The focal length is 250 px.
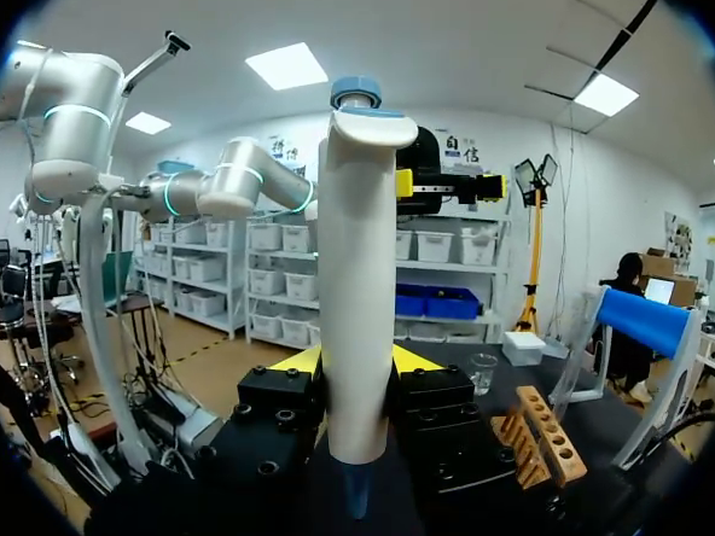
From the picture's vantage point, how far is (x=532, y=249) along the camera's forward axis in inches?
84.58

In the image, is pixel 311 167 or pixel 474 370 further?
pixel 311 167

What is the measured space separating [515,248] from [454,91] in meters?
1.678

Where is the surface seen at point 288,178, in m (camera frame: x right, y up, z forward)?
(-0.179, 0.229, 0.609)

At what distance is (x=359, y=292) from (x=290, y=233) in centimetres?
222.1

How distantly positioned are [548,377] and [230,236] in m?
2.598

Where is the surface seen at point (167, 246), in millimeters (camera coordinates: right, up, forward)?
(-2511, 242, 2677)

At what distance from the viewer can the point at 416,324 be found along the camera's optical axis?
2.230 meters

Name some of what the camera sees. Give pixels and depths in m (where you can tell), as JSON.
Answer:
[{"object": "beaker", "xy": [486, 374]}, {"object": "pipette", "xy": [359, 298], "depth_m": 0.080}]

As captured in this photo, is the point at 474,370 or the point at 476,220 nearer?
the point at 474,370

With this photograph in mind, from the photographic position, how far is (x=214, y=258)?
2.753 meters

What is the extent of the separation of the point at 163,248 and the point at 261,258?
1814 millimetres

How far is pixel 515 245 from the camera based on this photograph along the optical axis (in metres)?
2.194

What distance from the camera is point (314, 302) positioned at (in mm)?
2210

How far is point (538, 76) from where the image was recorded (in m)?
1.297

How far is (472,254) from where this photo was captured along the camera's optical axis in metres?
1.841

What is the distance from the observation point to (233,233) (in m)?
2.359

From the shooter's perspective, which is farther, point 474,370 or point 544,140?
point 544,140
